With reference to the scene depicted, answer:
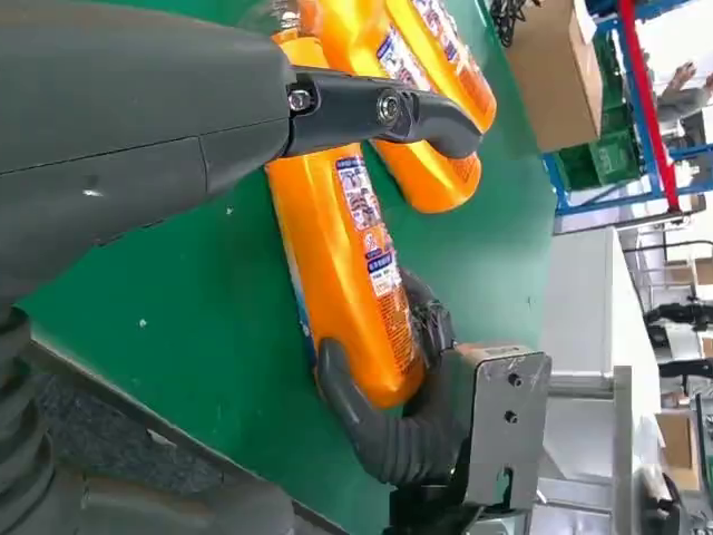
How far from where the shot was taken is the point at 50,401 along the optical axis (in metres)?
0.889

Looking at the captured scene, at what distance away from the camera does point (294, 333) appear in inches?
14.04

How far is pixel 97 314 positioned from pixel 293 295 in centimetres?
14.3

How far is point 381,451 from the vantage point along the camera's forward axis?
29.8 centimetres

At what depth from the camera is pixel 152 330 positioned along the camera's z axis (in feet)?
0.883

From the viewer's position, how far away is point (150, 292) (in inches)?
10.67

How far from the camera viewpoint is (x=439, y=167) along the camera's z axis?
1.425 ft

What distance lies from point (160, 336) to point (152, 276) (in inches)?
1.35

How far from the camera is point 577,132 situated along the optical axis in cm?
84.9

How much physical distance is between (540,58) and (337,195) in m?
0.650

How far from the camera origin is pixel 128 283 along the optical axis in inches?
10.29

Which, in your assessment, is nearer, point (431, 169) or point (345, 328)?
point (345, 328)

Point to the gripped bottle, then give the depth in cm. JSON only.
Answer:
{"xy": [345, 256], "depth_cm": 31.1}

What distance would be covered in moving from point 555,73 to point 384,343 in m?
0.683

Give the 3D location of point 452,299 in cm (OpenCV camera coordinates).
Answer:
(11.1, 3.7, 55.4)

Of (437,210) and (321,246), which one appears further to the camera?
(437,210)

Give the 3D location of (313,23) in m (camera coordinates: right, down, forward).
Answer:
(-0.032, -0.183, 0.359)
